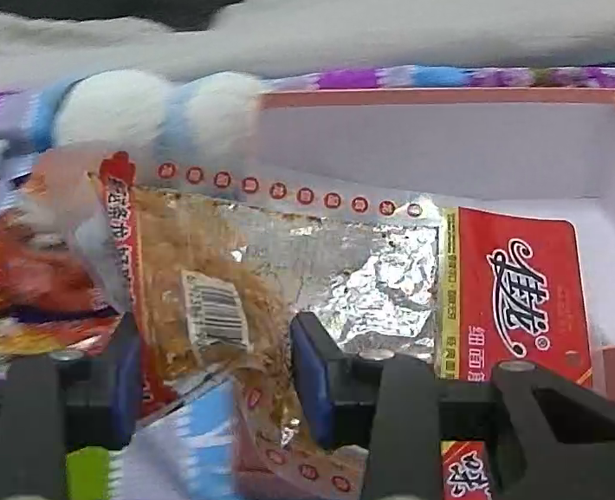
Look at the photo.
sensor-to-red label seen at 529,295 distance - 17.4 cm
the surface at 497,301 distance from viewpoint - 16.8 cm
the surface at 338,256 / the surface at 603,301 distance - 40.6 cm
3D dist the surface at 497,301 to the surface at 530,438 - 9.5 cm
